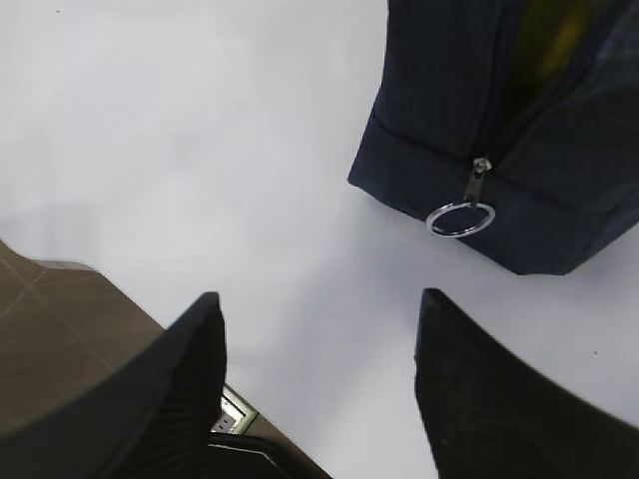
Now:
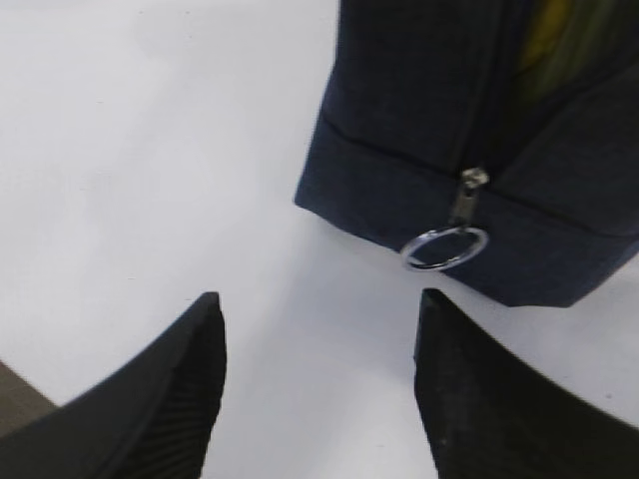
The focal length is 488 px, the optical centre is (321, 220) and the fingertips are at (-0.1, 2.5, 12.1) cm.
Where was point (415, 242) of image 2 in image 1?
[437, 212]
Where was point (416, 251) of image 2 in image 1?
[438, 220]
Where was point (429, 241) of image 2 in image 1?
[448, 212]
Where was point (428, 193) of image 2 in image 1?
[449, 175]
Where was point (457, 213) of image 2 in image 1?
[469, 191]
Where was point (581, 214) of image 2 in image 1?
[560, 195]
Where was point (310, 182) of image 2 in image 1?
[361, 165]
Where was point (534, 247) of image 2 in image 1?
[529, 221]
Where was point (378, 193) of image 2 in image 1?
[412, 174]
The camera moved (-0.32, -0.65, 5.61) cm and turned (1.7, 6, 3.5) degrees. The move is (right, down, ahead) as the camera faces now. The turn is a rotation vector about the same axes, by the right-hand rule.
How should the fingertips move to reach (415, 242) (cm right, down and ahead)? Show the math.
In image 1: (437, 212)
Lens distortion: small
With the camera's turn undone = (437, 212) rotated by (-1.7, -6, -3.5) degrees = (384, 221)
Shift in x = 384 − 415 = -31 px
Pixels from centre = 384 − 321 = 63 px
Depth = (focal length × move right − pixels from centre × move ahead) / shift = (488 × (-0.32) − 63 × 5.61) / (-31) = (-156.16 − 353.43) / (-31) = -509.59 / (-31) = 16.4 cm
Right of the camera = (x − centre x) × depth / focal length = (415 − 321) × 16.4 / 488 = 3.2 cm
Down from the camera = (y − centre y) × depth / focal length = (242 − 220) × 16.4 / 488 = 0.7 cm
Offset = (right, down, depth) − fingertips = (3.2, 0.7, 16.4) − (-0.1, 2.5, 12.1) = (3.3, -1.8, 4.3) cm
Is that point where the fingertips would close? no
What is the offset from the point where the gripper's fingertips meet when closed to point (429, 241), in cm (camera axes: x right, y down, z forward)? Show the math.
In image 1: (448, 212)
Lens distortion: small
With the camera's turn undone = (448, 212) rotated by (-1.7, -6, -3.5) degrees = (394, 220)
Shift in x = 394 − 429 = -35 px
Pixels from centre = 394 − 321 = 73 px
Depth = (focal length × move right − pixels from centre × move ahead) / shift = (488 × (-0.32) − 73 × 5.61) / (-35) = (-156.16 − 409.53) / (-35) = -565.69 / (-35) = 16.2 cm
Right of the camera = (x − centre x) × depth / focal length = (429 − 321) × 16.2 / 488 = 3.6 cm
Down from the camera = (y − centre y) × depth / focal length = (241 − 220) × 16.2 / 488 = 0.7 cm
Offset = (right, down, depth) − fingertips = (3.6, 0.7, 16.2) − (-0.1, 2.5, 12.1) = (3.7, -1.8, 4.1) cm
Is that point where the fingertips would close? no
